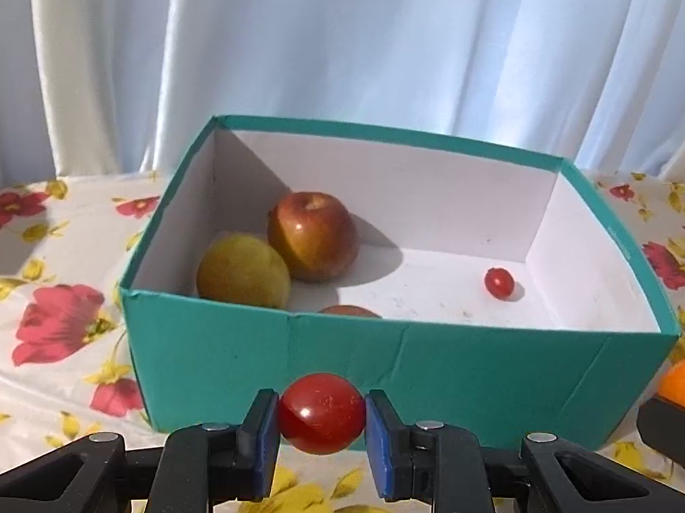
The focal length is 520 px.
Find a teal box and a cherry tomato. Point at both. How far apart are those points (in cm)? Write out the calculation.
Teal box: pixel (562, 357), depth ≈ 22.6 cm
Cherry tomato: pixel (322, 413), depth ≈ 13.8 cm
Offset across the image ≈ 11.7 cm
Depth offset = 22.6 - 13.8 = 8.8 cm
Total distance = √(offset across the image² + depth offset²) = √(11.7² + 8.8²) = 14.6 cm
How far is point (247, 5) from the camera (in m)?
0.407
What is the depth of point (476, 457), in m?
0.087
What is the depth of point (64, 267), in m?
0.384
